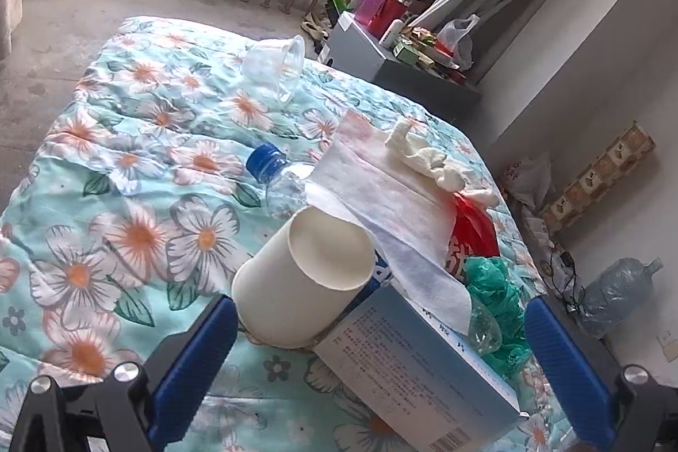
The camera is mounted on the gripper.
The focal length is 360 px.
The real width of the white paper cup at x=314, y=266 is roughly 5.5 cm.
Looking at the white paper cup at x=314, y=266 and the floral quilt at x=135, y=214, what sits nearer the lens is the white paper cup.
